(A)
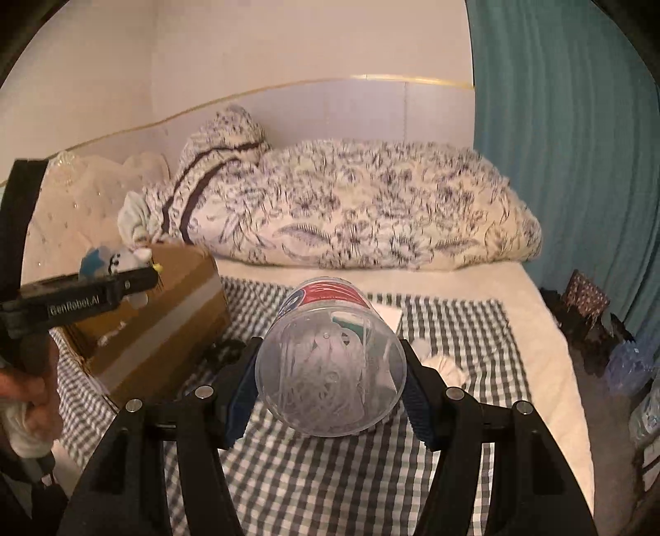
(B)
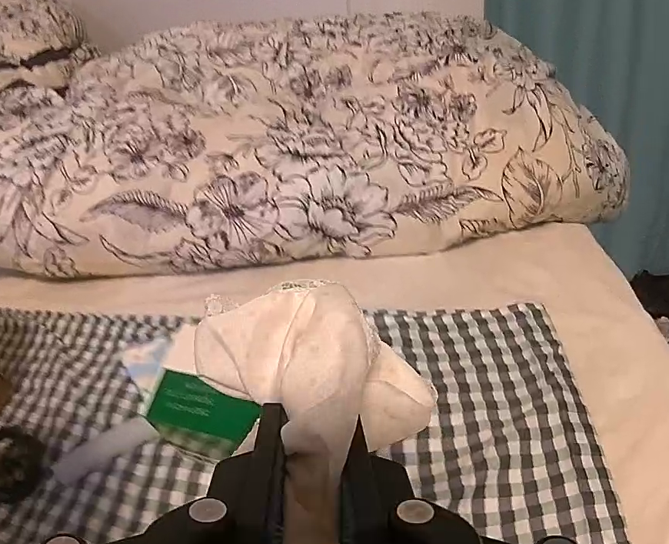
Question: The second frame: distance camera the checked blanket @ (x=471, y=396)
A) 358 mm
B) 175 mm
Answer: A

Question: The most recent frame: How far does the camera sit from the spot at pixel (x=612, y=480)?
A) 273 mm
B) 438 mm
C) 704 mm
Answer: A

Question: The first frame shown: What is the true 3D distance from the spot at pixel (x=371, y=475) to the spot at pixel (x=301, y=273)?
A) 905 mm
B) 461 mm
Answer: B

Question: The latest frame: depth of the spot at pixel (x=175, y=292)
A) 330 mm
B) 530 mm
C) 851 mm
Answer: B

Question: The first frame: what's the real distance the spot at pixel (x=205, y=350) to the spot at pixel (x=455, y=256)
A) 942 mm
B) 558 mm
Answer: B

